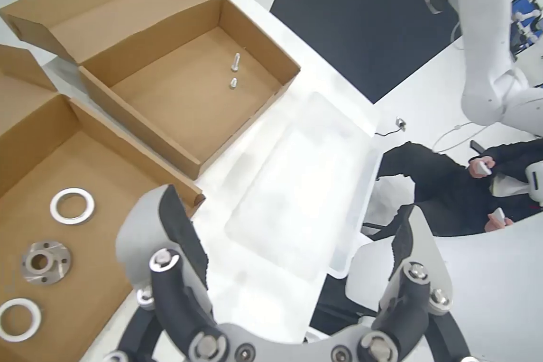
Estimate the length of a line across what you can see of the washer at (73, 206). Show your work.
Real size ~ 5.3 cm
Opposite edges: (50, 206), (95, 206)
Size in pixels = 95 - 50 = 45 px
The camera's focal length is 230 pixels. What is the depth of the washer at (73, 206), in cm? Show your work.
Depth = focal length * real size / size in pixels = 230 * 5.3 / 45 = 27.1 cm
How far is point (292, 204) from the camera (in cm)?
45.6
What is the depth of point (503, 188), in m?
0.947
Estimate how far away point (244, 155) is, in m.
0.438
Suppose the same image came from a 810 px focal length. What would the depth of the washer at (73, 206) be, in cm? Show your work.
Depth = focal length * real size / size in pixels = 810 * 5.3 / 45 = 95.4 cm
